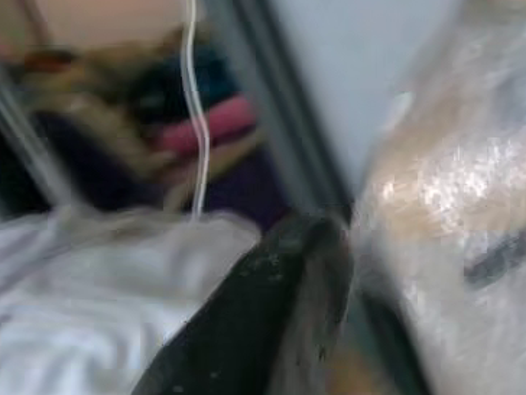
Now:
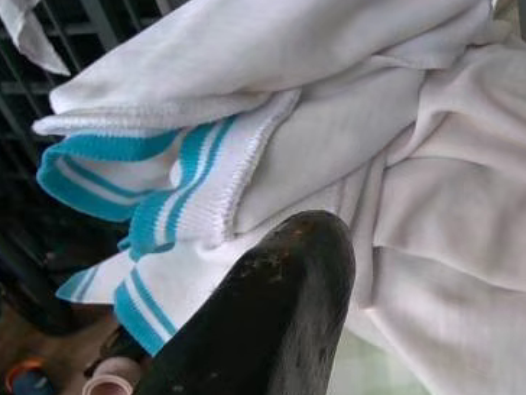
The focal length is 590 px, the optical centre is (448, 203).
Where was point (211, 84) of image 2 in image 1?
out of view
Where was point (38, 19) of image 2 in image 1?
out of view
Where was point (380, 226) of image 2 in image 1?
out of view
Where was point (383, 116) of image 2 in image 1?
out of view
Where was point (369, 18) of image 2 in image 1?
out of view
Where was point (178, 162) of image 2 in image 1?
out of view
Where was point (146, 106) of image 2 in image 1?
out of view
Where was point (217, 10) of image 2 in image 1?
out of view
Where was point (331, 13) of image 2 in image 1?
out of view
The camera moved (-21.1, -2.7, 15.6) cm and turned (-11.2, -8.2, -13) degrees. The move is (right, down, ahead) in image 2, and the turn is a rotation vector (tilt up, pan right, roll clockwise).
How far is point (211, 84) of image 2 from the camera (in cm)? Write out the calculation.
Same point in image 1: out of view, so can't triangulate
Depth by eye ≈ 18.8 cm
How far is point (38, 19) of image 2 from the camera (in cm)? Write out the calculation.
Same point in image 1: out of view, so can't triangulate
Depth by eye ≈ 117.3 cm
